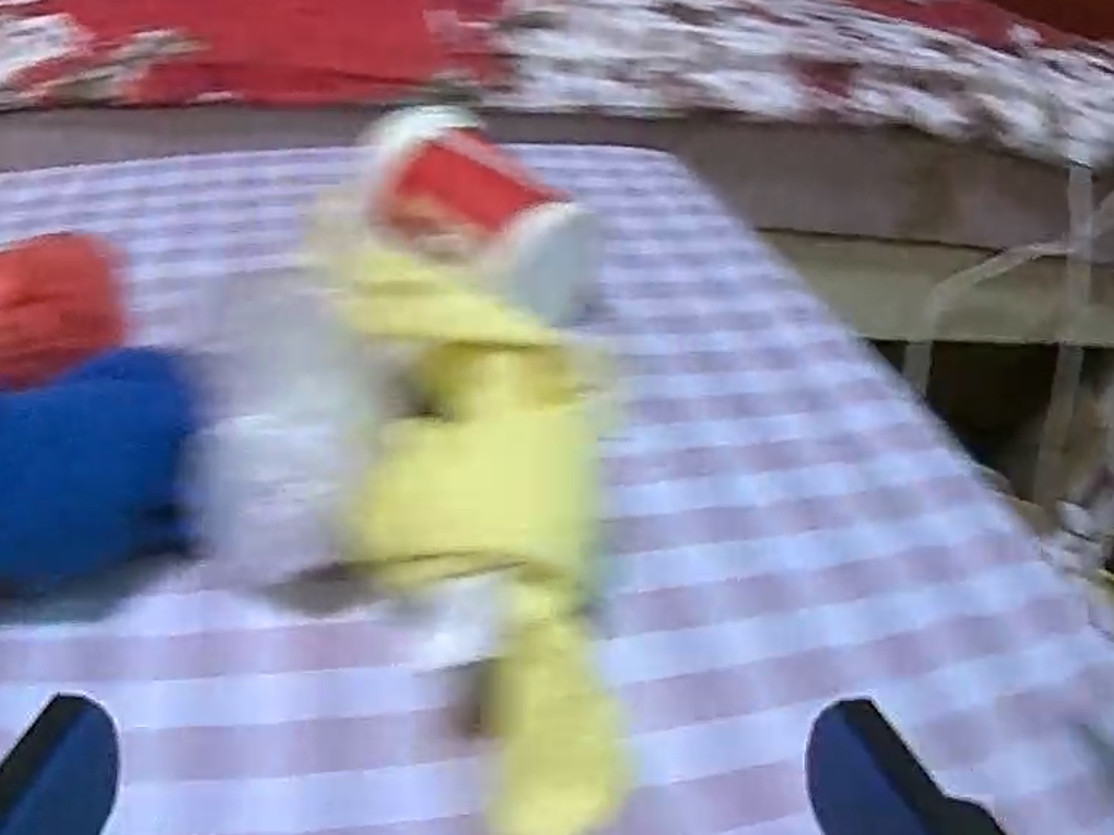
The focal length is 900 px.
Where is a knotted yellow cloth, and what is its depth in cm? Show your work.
Position in the image: (483, 486)
Edge pixels: (352, 558), (594, 541)
Size in pixels = sqrt((594 - 352)**2 + (558 - 541)**2) = 243 px
Physical size ~ 5.4 cm
Depth = focal length * physical size / size in pixels = 900 * 5.4 / 243 = 20.0 cm
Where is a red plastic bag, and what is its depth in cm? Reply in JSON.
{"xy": [22, 316], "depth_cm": 25.2}
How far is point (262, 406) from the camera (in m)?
0.214
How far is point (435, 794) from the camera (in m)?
0.181
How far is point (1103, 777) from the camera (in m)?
0.173
